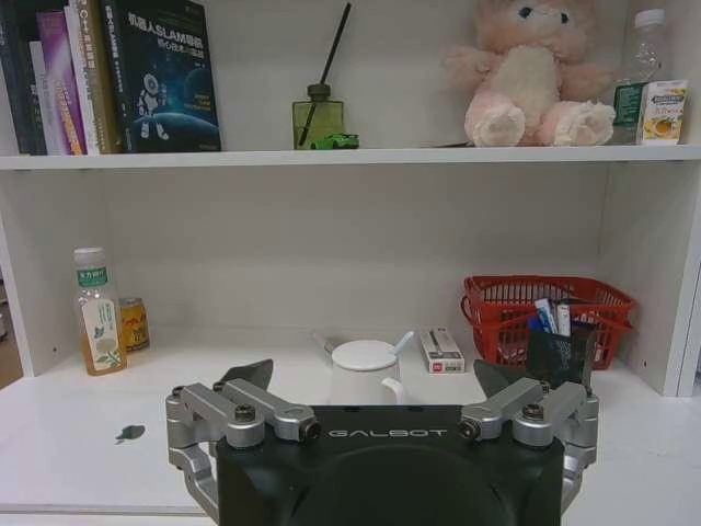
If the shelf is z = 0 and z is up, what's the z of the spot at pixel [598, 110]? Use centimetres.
39.1

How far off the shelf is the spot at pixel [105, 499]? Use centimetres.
0.0

